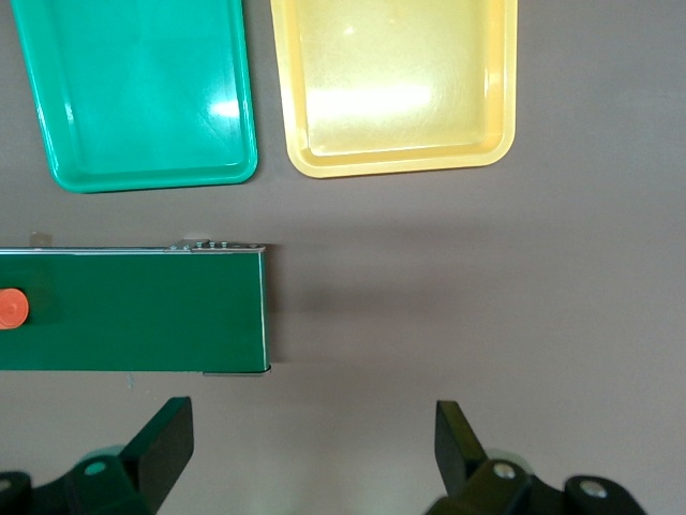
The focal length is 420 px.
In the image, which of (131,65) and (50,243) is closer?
(131,65)

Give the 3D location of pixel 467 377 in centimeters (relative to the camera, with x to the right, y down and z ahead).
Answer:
(17.0, 16.4, 57.7)

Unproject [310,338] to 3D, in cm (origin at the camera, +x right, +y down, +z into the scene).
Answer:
(-4.8, 10.8, 56.6)

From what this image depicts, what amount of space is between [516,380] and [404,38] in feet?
1.540

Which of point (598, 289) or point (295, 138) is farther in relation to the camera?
point (598, 289)

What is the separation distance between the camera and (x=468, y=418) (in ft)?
1.946

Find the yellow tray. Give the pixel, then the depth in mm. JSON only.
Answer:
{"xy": [397, 90], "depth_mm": 492}

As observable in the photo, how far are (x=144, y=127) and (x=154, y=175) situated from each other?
0.196 ft

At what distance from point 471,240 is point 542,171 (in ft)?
0.398

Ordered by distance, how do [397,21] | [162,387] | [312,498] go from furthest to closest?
[312,498]
[162,387]
[397,21]

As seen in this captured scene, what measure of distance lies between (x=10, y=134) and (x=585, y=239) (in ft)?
2.417

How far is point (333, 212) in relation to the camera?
52.6cm

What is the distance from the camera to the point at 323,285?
21.60 inches

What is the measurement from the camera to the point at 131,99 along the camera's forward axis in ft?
1.633

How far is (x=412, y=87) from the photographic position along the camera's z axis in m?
0.491

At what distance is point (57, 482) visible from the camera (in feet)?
0.345

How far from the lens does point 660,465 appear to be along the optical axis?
608mm

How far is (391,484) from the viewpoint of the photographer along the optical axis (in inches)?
24.45
